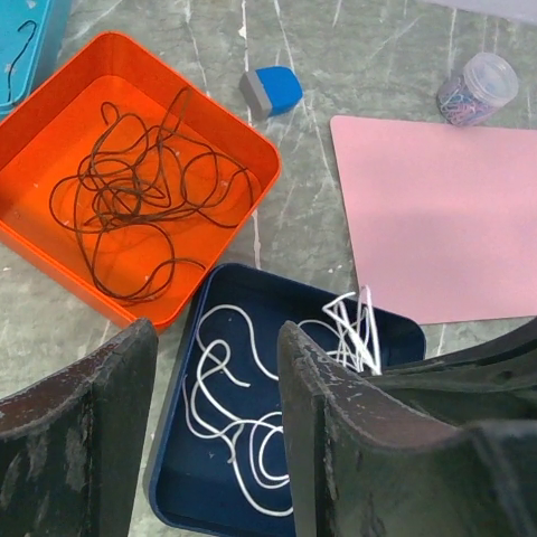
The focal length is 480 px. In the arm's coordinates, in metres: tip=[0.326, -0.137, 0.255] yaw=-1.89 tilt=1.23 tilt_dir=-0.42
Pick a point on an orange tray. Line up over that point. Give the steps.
Orange tray: pixel (37, 144)
Spot straight below the gripper: (140, 390)
Offset right in the picture ≈ -0.100 m
Offset up in the picture ≈ 0.194 m
Picture right, in the arm's axes = (cos(yaw), sin(yaw)) = (cos(-1.89), sin(-1.89)) = (-0.314, -0.949)
Picture up, in the arm's axes = (-sin(yaw), cos(yaw)) = (0.949, -0.314)
Move = offset right * picture right + offset up * picture up = -0.100 * (-0.314, -0.949) + 0.194 * (0.949, -0.314) = (0.216, 0.034) m
New position = tip + move = (0.326, -0.137) + (0.216, 0.034) = (0.542, -0.103) m
Length of the move = sqrt(0.216^2 + 0.034^2) = 0.219 m
Lined up to begin with (within 0.02 m)? 0.219 >= 0.02, so no
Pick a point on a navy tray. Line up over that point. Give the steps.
Navy tray: pixel (196, 498)
Spot straight below the gripper: (140, 390)
Offset right in the picture ≈ 0.047 m
Offset up in the picture ≈ -0.077 m
Picture right, in the arm's axes = (cos(yaw), sin(yaw)) = (cos(-1.89), sin(-1.89)) = (-0.314, -0.949)
Picture up, in the arm's axes = (-sin(yaw), cos(yaw)) = (0.949, -0.314)
Move = offset right * picture right + offset up * picture up = 0.047 * (-0.314, -0.949) + (-0.077) * (0.949, -0.314) = (-0.088, -0.020) m
New position = tip + move = (0.326, -0.137) + (-0.088, -0.020) = (0.238, -0.157) m
Length of the move = sqrt((-0.088)^2 + (-0.020)^2) = 0.090 m
Lined up to begin with (within 0.02 m)? 0.090 >= 0.02, so no
